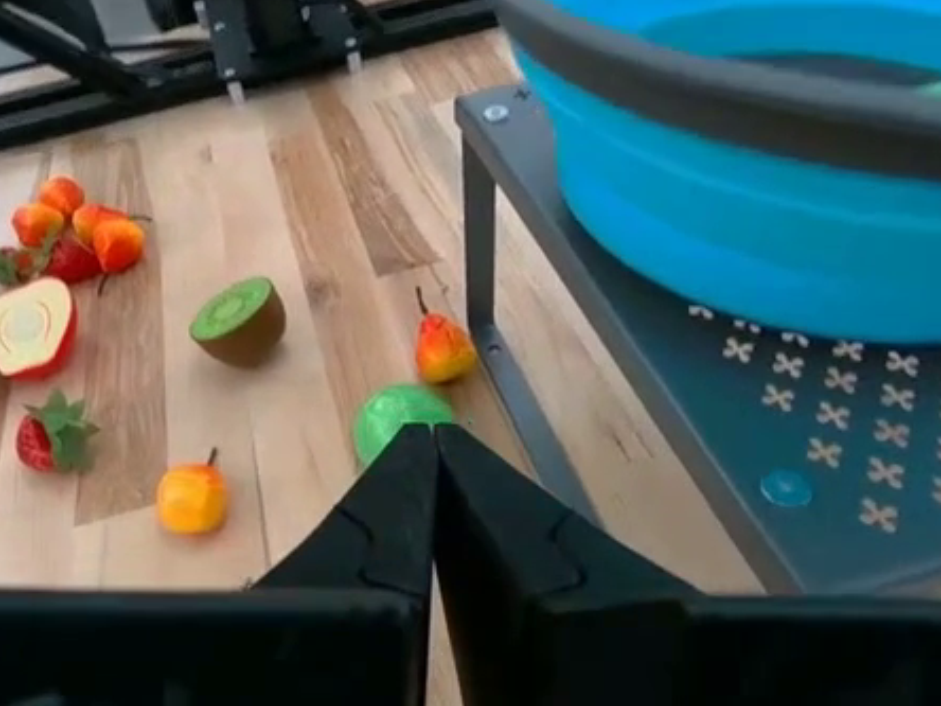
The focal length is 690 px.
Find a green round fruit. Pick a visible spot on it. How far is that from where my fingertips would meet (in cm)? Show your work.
Where the fingertips would meet: pixel (436, 453), depth ≈ 10.9 cm
Green round fruit: pixel (405, 403), depth ≈ 32.1 cm
Forward = object depth − fingertip depth = 32.1 − 10.9 = 21.2 cm
Right of the fingertips ≈ 0.6 cm
Down from the fingertips ≈ 1.3 cm
Straight-line distance = √(forward² + right² + down²) = √(21.2² + 0.6² + 1.3²) = 21.2 cm
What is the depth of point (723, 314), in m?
0.18
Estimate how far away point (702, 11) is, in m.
0.24
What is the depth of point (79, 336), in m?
0.42
